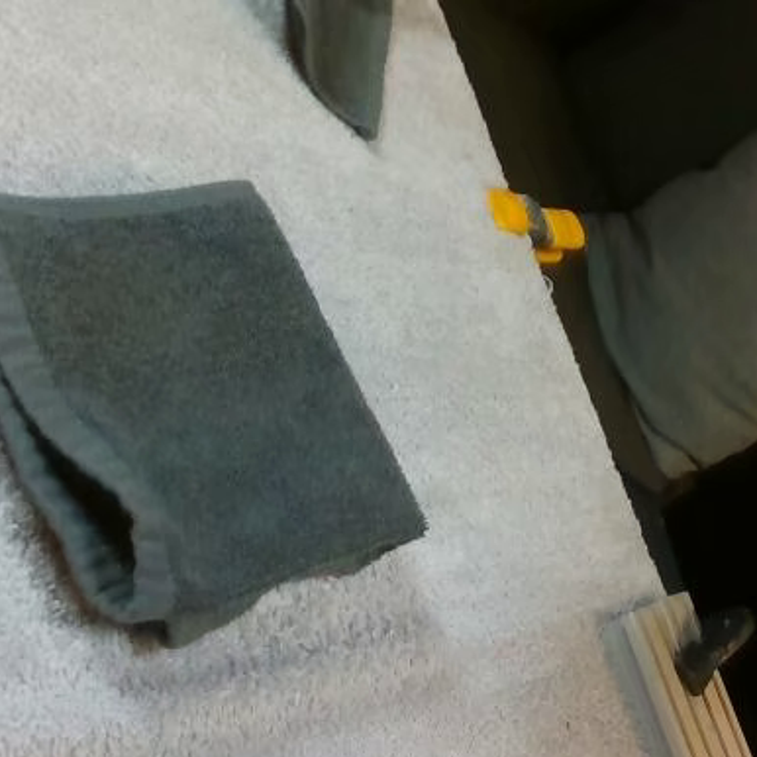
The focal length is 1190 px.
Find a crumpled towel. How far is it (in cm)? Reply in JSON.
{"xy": [336, 59], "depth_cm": 56.6}
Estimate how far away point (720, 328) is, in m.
1.116
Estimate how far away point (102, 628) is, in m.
0.363
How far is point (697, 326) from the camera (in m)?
1.124
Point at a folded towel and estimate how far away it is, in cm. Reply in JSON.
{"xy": [179, 393], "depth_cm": 41.1}
